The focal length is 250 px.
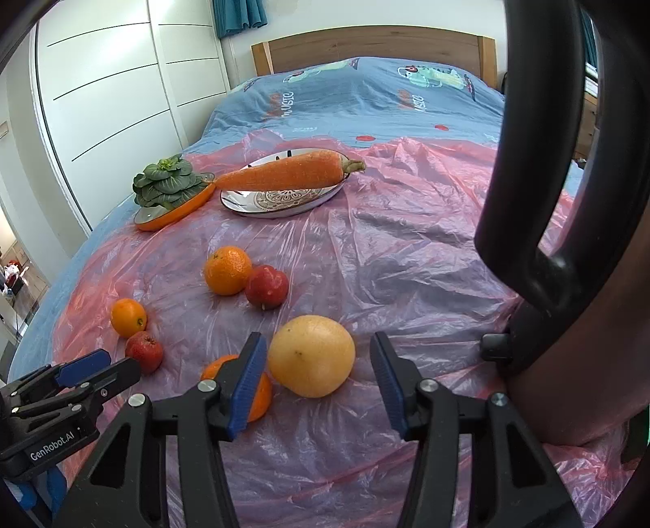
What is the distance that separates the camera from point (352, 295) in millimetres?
181

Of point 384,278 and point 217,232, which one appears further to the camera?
point 217,232

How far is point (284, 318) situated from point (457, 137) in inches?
22.62

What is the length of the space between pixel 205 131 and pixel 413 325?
1188 mm

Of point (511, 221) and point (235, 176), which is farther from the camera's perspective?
point (235, 176)

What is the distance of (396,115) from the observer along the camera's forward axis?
25.28 inches

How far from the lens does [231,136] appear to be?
0.748 meters

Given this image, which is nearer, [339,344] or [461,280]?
[339,344]

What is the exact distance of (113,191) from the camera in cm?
74.9

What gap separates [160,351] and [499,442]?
0.220 m

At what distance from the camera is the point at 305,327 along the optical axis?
13.9cm

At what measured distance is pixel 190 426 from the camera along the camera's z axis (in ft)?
0.182

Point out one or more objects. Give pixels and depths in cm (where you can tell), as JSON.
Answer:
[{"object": "kettle", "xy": [577, 227]}, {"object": "pale yellow grapefruit", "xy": [311, 355], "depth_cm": 12.9}]

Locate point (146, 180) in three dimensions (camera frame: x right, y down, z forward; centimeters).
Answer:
(-28.3, -15.3, 32.3)

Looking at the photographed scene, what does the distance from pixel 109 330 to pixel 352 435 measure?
25.2cm

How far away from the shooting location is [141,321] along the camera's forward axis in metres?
0.194

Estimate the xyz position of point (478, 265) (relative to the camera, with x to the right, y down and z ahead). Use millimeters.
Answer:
(131, -6, 174)

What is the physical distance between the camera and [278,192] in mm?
320
